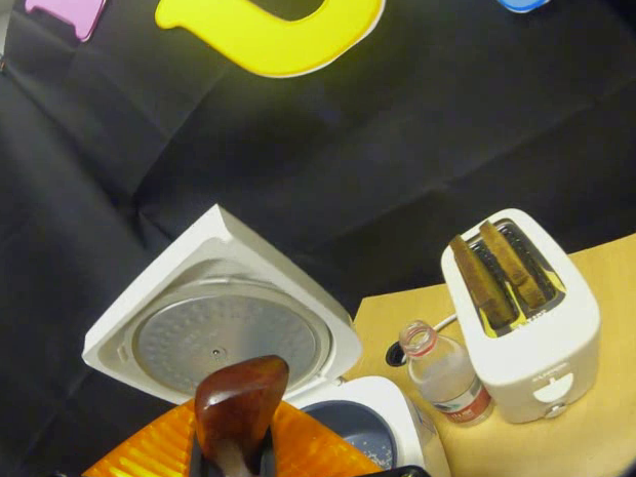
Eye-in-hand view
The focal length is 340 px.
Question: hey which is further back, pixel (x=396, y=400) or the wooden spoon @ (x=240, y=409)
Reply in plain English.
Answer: Looking at pixel (x=396, y=400) and the wooden spoon @ (x=240, y=409), the one further back is pixel (x=396, y=400).

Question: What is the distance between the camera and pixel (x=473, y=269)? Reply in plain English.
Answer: Relative to the camera, pixel (x=473, y=269) sits at a depth of 313 mm.

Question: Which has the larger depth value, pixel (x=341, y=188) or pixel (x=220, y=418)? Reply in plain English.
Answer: Between pixel (x=341, y=188) and pixel (x=220, y=418), the more distant from the lens is pixel (x=341, y=188).

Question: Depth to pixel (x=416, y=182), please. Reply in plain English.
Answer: The camera sees pixel (x=416, y=182) at a depth of 488 mm.

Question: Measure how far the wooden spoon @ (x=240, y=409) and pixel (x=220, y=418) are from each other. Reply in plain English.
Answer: The wooden spoon @ (x=240, y=409) and pixel (x=220, y=418) are 7 mm apart.

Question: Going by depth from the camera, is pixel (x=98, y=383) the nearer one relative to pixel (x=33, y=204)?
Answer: no

